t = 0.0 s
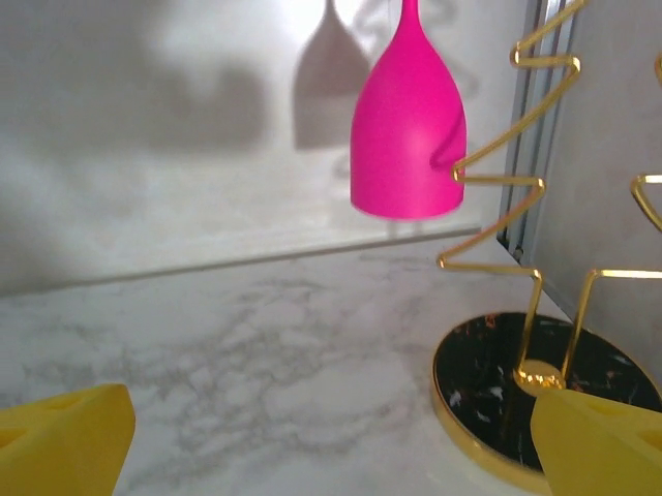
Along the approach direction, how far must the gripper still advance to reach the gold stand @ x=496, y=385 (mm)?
approx. 164 mm

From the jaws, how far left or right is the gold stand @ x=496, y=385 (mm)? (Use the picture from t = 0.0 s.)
121 mm right

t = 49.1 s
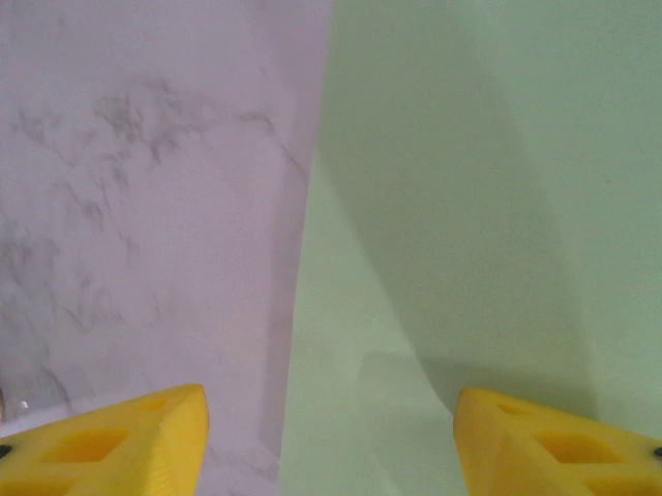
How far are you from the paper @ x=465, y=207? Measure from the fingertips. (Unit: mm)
approx. 55 mm

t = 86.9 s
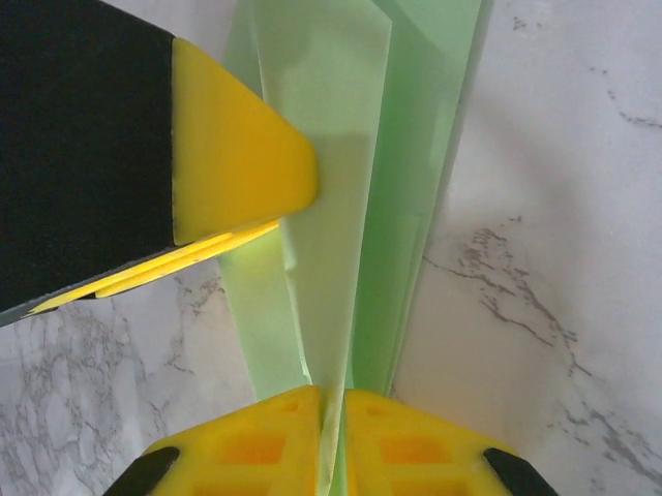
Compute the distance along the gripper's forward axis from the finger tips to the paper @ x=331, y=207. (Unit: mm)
approx. 26 mm

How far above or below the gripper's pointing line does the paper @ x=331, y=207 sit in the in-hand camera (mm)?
40 mm up

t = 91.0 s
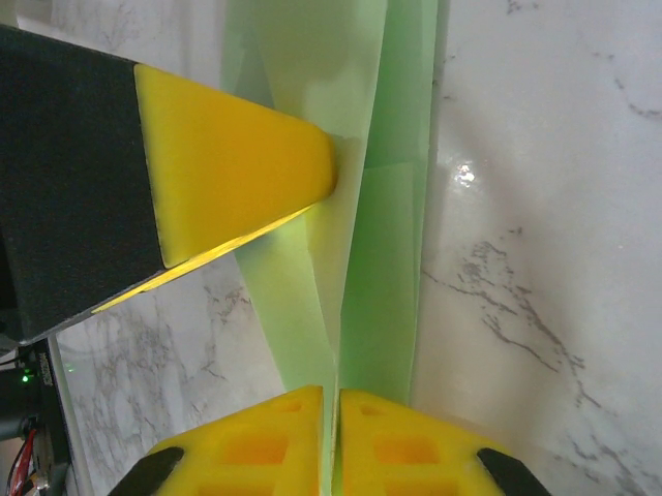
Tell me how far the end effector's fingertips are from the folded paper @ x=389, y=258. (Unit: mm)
approx. 37 mm

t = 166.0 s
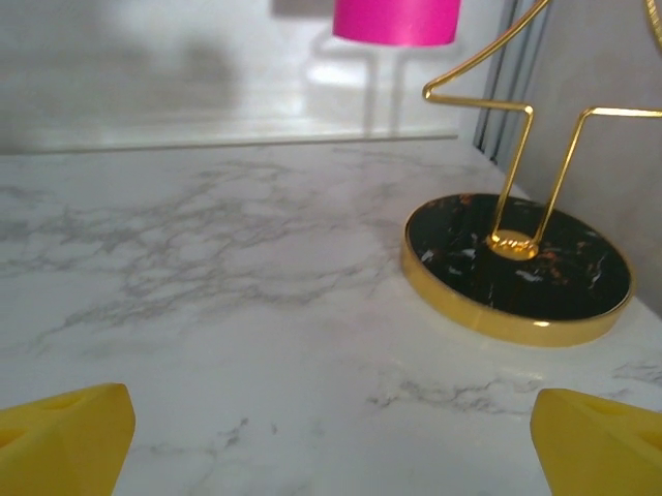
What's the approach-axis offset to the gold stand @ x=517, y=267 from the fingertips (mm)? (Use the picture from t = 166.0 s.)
approx. 179 mm

